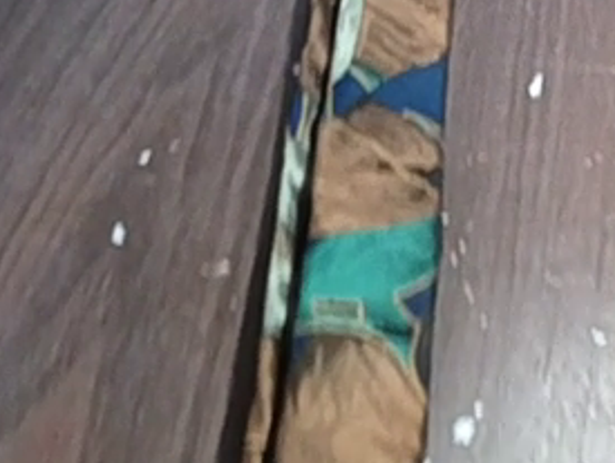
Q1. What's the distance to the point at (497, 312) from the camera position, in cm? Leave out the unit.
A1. 18

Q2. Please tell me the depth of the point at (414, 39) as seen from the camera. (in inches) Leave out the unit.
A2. 8

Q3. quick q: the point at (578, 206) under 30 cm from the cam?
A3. Yes

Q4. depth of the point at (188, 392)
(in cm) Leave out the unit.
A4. 16

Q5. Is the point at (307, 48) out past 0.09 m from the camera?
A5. Yes

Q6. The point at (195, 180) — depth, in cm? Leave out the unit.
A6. 18

